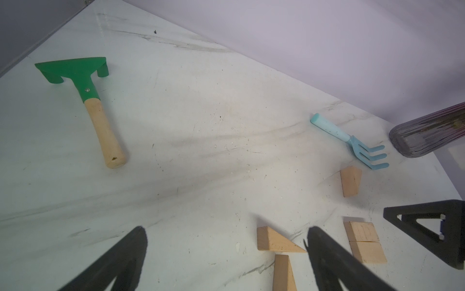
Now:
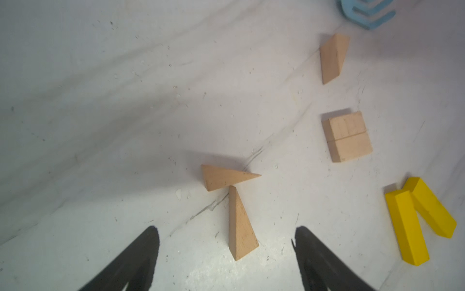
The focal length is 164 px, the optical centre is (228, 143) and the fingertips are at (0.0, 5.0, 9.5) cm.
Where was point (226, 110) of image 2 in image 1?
[278, 192]
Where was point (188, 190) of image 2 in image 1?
[245, 247]
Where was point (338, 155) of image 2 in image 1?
[360, 255]
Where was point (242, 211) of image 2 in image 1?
[292, 279]
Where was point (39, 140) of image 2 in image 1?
[160, 169]
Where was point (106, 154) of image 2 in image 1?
[196, 194]
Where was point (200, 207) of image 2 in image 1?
[252, 266]
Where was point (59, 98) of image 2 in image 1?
[180, 148]
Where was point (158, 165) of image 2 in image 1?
[227, 217]
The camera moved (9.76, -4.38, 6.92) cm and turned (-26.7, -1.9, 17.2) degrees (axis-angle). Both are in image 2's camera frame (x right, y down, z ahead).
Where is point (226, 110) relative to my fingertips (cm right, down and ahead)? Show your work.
Same point in image 1: (278, 192)
Lens distortion: small
Corrected for the turn = (278, 192) rotated by (26.7, 1.9, -17.2) degrees = (284, 97)
Disparity in x = 284 - 226 = 58 px
Pixels from centre = 284 - 228 = 56 px
Depth = (focal length · move right - pixels from centre · move ahead) / disparity = (164 · 9.76 - 56 · 6.92) / 58 = (1600.64 - 387.52) / 58 = 1213.12 / 58 = 20.9 cm
Right of the camera ≈ -0.3 cm
Down from the camera ≈ -3.9 cm
From the fingertips = (right, down, depth) - fingertips = (-0.3, -3.9, 20.9) - (0.0, 5.0, 9.5) = (-0.3, -8.9, 11.4) cm
Between the fingers? no
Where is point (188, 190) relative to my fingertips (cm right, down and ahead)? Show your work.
Same point in image 1: (245, 247)
Lens distortion: small
Corrected for the turn = (245, 247) rotated by (26.7, 1.9, -17.2) degrees = (263, 152)
Disparity in x = 263 - 188 = 75 px
Pixels from centre = 263 - 228 = 35 px
Depth = (focal length · move right - pixels from centre · move ahead) / disparity = (164 · 9.76 - 35 · 6.92) / 75 = (1600.64 - 242.2) / 75 = 1358.44 / 75 = 18.1 cm
Right of the camera ≈ -4.4 cm
Down from the camera ≈ 4.9 cm
From the fingertips = (right, down, depth) - fingertips = (-4.4, 4.9, 18.1) - (0.0, 5.0, 9.5) = (-4.4, -0.1, 8.6) cm
Between the fingers? no
